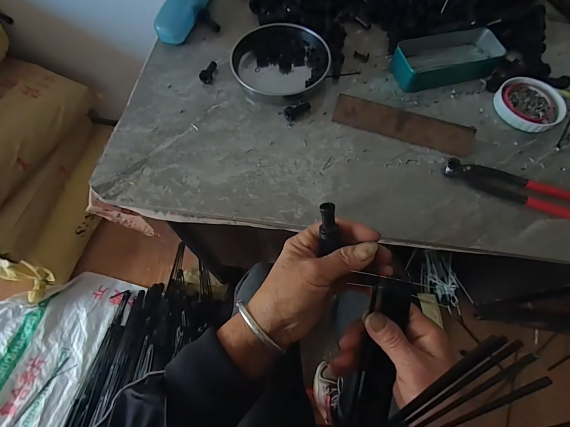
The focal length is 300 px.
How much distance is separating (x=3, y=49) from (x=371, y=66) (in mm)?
1119

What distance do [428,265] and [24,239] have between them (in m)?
1.342

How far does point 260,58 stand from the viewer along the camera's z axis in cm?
47.5

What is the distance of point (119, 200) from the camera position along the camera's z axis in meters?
0.367

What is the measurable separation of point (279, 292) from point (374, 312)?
0.090m

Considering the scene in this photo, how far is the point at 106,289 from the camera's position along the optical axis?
1.110 m

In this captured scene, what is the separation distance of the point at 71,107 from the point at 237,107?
0.922 metres

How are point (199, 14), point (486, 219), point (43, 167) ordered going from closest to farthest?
point (486, 219) < point (199, 14) < point (43, 167)

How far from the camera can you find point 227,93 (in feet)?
1.454

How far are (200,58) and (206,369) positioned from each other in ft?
1.465

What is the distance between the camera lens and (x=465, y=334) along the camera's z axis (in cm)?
106.3

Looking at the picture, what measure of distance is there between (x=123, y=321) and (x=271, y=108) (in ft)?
3.208

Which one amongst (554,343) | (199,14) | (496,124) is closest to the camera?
(496,124)

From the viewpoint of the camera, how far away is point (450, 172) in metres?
0.374

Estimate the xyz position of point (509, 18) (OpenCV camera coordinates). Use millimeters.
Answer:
(382, -332, 508)

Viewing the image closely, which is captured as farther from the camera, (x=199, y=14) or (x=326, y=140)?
(x=199, y=14)

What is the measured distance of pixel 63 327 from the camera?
106.3 cm

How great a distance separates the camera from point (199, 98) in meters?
0.439

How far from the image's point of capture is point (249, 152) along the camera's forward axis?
15.63 inches

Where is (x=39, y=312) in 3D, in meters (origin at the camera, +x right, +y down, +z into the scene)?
(-0.856, 0.345, 1.061)

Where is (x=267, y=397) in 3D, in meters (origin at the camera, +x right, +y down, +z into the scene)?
(-0.025, 0.276, 0.453)

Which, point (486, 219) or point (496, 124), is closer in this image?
point (486, 219)

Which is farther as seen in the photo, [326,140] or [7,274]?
[7,274]
